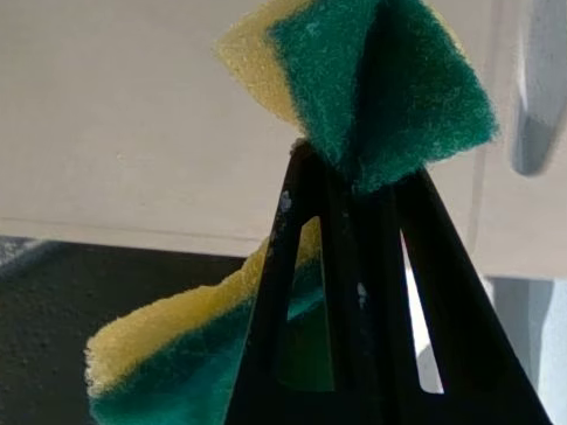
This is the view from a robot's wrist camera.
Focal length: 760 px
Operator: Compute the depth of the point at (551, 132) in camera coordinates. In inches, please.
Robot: 13.0
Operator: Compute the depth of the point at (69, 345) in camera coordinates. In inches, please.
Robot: 17.7
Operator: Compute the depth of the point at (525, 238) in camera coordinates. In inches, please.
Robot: 13.5
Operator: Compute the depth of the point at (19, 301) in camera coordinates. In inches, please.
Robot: 19.6
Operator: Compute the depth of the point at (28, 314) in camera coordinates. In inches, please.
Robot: 19.0
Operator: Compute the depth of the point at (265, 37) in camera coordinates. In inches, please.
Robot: 4.8
